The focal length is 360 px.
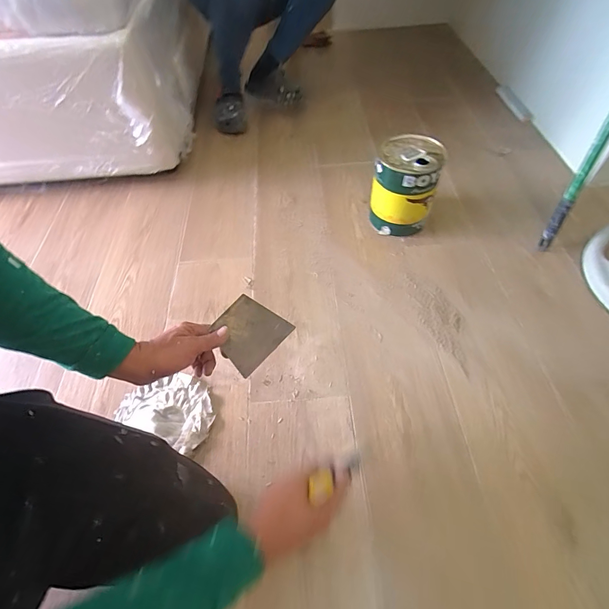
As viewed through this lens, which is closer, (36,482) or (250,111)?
(36,482)

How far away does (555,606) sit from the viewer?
52.2 centimetres

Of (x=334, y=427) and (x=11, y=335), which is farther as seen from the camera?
(x=334, y=427)

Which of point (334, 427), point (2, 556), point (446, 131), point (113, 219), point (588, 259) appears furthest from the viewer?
point (446, 131)

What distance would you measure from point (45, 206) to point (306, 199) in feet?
2.686

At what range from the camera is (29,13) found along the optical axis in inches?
31.20

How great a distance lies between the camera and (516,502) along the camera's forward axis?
596 millimetres

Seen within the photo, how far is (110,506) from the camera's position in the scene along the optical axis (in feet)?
1.417

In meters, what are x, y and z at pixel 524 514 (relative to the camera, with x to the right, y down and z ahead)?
(0.361, 0.344, 0.586)

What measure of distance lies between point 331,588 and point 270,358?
0.409 metres

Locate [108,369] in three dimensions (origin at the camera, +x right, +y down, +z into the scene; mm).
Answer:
(-244, 81, 444)

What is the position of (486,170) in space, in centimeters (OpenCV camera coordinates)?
(60.0, -44.3, 118.1)

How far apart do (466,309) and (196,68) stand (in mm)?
1264

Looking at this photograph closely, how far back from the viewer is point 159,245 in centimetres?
100.3

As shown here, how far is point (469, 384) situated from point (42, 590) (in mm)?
715

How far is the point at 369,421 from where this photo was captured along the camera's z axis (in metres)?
0.682

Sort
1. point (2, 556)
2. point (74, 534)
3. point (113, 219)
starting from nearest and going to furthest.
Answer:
point (2, 556), point (74, 534), point (113, 219)

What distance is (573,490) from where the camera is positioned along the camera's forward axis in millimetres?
603

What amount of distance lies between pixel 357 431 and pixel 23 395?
0.520 meters

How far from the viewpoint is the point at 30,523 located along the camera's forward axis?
0.386 m

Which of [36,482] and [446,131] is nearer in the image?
[36,482]

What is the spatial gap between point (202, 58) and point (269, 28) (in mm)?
283

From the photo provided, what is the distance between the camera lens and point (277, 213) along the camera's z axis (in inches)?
41.40
